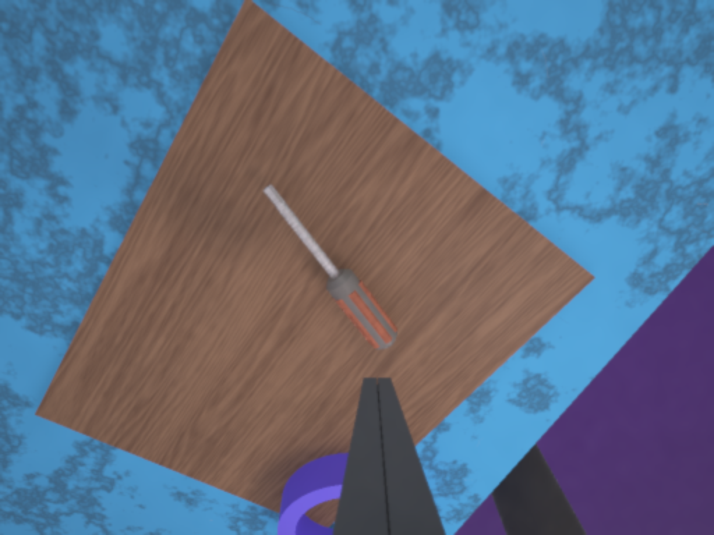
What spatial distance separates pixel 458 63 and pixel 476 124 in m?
0.029

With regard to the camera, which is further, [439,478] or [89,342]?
[439,478]

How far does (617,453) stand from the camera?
1184 mm

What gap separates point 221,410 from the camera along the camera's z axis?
0.814 ft

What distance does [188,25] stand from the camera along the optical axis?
16.2 centimetres

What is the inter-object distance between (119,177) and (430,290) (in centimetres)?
17.3

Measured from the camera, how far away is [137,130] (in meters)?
0.179

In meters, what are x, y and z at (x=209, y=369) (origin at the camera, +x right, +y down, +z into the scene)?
(-0.092, 0.064, 0.234)

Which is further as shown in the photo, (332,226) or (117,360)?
(117,360)

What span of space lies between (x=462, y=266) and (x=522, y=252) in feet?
0.110

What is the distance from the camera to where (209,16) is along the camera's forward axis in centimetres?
16.1

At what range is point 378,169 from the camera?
18.7cm

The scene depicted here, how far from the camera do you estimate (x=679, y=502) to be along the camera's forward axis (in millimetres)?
1295

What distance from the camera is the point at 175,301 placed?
0.214 m

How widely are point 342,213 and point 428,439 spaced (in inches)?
7.02

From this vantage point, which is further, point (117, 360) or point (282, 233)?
point (117, 360)

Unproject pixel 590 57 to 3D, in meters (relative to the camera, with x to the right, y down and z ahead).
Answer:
(0.107, -0.096, 0.172)
